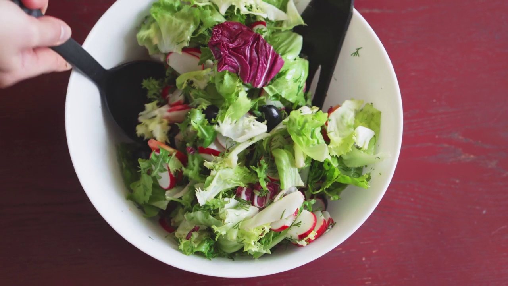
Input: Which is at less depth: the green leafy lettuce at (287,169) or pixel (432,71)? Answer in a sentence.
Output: The nearer one is the green leafy lettuce at (287,169).
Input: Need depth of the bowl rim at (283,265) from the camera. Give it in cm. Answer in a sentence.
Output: Its depth is about 39 cm.
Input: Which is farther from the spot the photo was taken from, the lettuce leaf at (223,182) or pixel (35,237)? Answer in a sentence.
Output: It would be pixel (35,237).
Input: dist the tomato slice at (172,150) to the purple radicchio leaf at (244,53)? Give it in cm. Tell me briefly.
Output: Somewhere around 11 cm.
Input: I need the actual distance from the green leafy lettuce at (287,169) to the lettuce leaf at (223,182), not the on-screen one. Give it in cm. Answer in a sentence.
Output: I'd say 6 cm.
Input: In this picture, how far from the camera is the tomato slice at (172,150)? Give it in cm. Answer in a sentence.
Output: I'd say 41 cm.
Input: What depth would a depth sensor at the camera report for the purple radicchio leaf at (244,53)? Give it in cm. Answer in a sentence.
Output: I'd estimate 40 cm.
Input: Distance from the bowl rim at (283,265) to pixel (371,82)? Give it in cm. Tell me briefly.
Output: Looks like 18 cm.
